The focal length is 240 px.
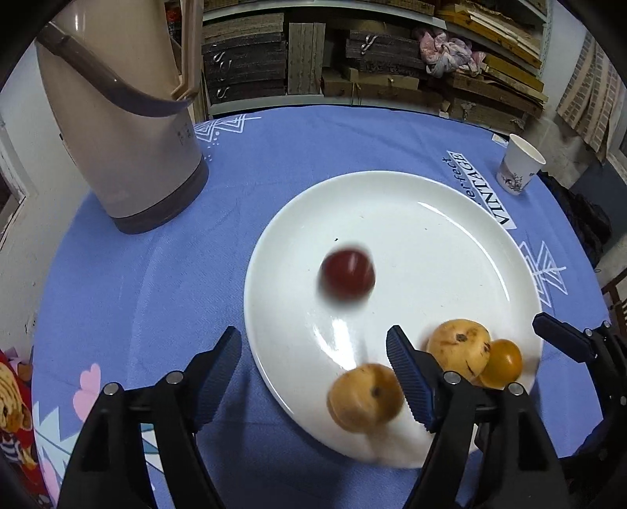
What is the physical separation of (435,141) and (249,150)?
1.013 ft

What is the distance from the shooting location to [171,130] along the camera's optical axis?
18.7cm

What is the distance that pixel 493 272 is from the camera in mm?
194

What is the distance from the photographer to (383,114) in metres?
0.38

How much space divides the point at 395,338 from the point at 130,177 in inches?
10.65

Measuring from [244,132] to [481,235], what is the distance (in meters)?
0.36

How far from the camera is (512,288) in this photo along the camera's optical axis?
177mm

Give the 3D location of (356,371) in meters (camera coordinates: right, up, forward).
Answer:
(0.024, -0.061, 0.130)

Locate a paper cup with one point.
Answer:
[519,168]

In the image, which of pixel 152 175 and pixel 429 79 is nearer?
pixel 152 175

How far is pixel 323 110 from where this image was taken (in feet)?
1.22

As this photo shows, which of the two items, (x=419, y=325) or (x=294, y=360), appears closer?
(x=294, y=360)

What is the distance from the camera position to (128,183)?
0.609 feet

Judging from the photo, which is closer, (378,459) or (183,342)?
(378,459)

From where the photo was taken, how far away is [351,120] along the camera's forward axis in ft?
1.17

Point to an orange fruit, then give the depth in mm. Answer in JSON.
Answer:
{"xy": [503, 361], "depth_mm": 119}

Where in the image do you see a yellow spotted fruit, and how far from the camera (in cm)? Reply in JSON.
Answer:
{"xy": [458, 346], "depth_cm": 13.1}

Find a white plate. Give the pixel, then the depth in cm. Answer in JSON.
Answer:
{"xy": [450, 243], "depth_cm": 21.7}

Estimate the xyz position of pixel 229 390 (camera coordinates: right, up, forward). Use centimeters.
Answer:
(-6.3, -9.2, 15.3)

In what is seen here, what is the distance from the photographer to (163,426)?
0.154 ft

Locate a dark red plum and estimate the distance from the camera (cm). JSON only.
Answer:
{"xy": [347, 274], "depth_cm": 15.9}

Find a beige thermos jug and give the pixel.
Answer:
(125, 129)

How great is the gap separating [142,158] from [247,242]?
5.64 inches
